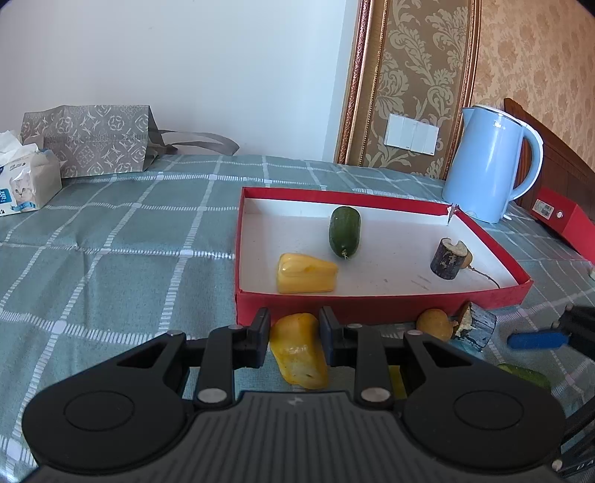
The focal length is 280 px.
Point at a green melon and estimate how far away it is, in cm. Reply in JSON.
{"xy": [344, 230], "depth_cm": 26.9}
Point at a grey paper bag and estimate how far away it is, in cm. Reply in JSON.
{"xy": [93, 138], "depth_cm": 36.2}
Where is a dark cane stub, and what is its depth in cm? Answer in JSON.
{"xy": [448, 258], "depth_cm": 26.2}
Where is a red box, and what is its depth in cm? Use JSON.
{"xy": [390, 307], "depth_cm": 19.1}
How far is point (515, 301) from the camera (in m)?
0.23
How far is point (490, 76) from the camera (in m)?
0.65
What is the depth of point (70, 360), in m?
0.13
